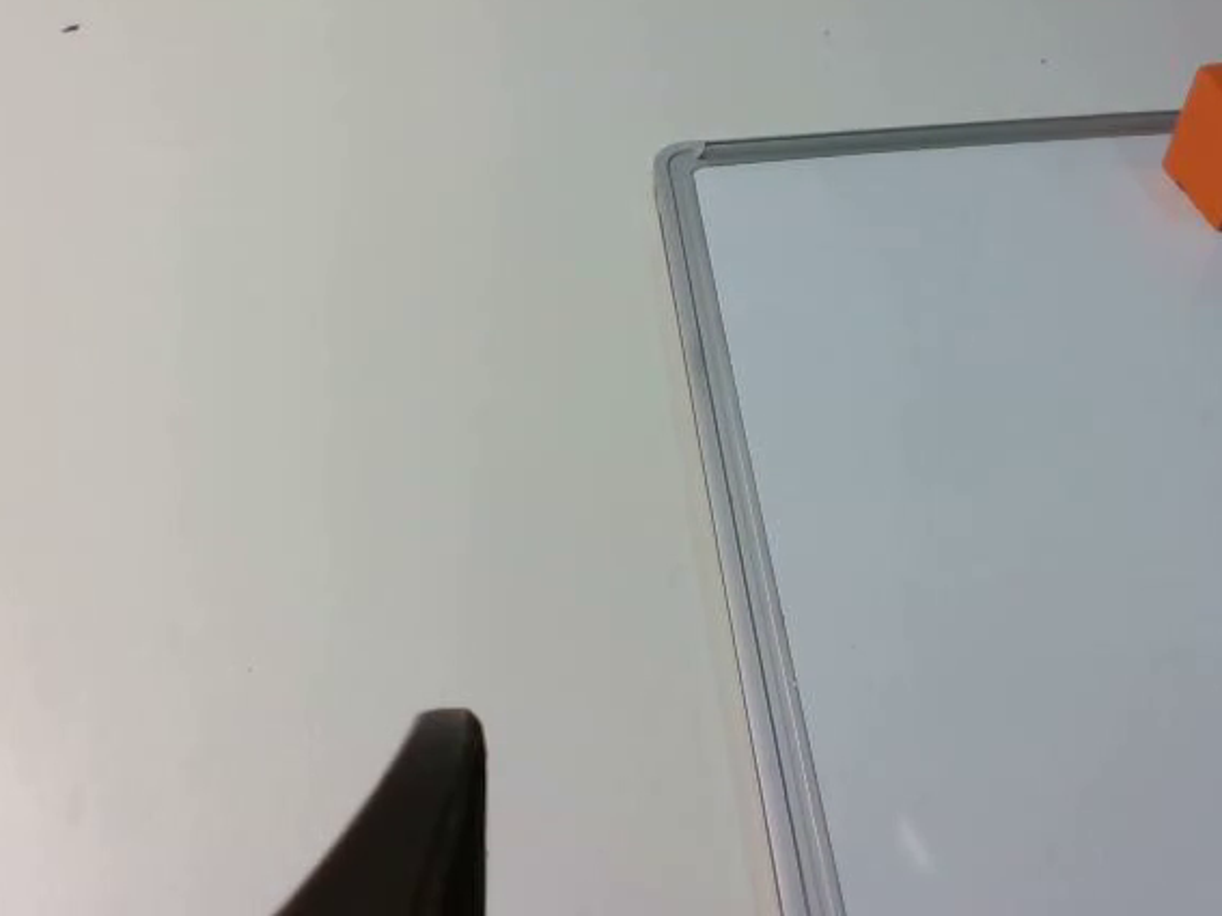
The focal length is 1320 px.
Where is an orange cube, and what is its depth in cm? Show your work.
Position in the image: (1190, 167)
Endpoints: (1197, 74), (1197, 205)
Apparent size = 205 - 74 = 131 px
Physical size ≈ 5.5 cm
Depth = focal length × physical size / apparent size = 1320 × 5.5 / 131 = 55.4 cm
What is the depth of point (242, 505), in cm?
47.6
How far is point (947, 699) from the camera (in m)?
0.42
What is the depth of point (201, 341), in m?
0.53
